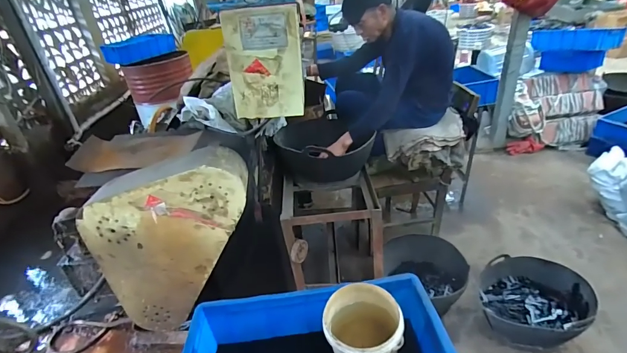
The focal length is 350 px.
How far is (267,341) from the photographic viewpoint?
0.851 meters

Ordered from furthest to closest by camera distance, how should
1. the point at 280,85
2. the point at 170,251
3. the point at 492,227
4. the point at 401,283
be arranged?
the point at 492,227
the point at 170,251
the point at 280,85
the point at 401,283

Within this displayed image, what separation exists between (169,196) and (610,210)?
2503mm

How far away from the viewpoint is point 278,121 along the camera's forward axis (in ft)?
4.445

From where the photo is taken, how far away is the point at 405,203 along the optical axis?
236.5cm

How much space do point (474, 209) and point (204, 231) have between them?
6.084 feet

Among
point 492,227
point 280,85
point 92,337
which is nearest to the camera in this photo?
point 280,85

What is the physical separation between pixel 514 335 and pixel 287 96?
125.6 centimetres

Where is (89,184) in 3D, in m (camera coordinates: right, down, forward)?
(-0.857, 0.030, 1.295)

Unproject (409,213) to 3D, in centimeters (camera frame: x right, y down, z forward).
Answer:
(64.0, 25.2, 236.7)

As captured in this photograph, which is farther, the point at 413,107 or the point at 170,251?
the point at 413,107

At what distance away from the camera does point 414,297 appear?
77.9 cm

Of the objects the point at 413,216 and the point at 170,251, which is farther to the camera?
the point at 413,216

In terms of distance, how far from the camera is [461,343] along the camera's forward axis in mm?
1475

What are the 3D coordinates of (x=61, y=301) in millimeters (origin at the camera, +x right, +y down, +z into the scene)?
(-1465, 724, 1946)

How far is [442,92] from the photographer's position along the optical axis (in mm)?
1624

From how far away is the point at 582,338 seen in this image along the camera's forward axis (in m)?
1.454

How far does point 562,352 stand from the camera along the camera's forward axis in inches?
57.04

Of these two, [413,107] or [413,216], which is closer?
[413,107]

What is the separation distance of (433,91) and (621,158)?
1484 millimetres

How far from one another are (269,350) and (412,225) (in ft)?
4.441

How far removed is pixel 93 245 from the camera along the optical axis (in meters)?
1.222

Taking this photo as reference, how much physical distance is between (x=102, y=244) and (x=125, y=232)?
102mm
